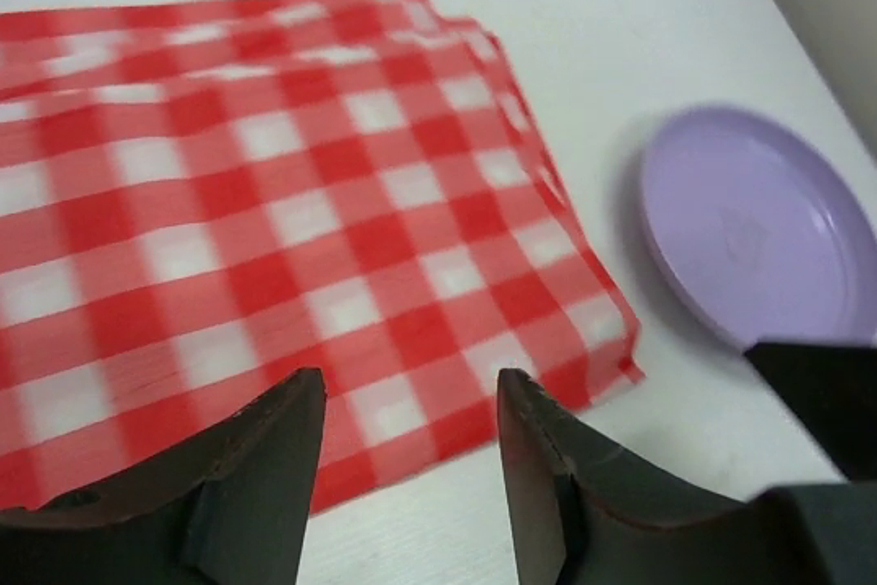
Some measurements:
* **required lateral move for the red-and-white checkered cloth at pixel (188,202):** left
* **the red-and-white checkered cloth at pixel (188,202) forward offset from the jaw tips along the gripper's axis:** 0.169 m
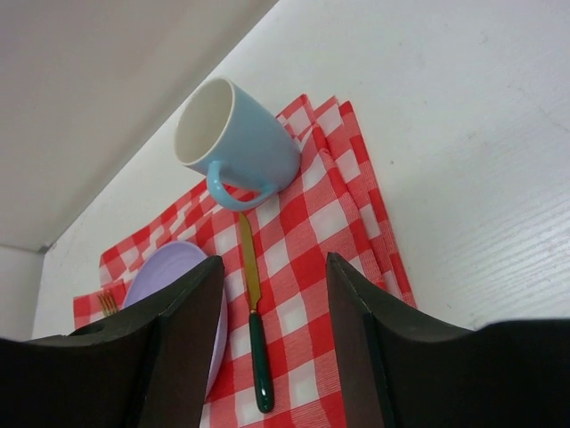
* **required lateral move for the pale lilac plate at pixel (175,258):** left
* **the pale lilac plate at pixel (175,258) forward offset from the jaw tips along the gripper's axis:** 0.152 m
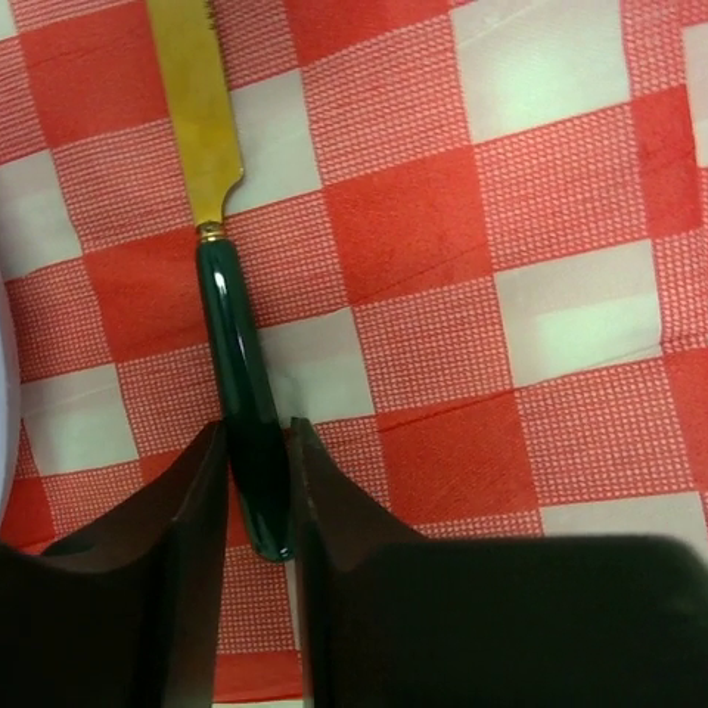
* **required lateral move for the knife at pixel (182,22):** left
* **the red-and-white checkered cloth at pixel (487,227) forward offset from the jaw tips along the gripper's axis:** 0.023 m
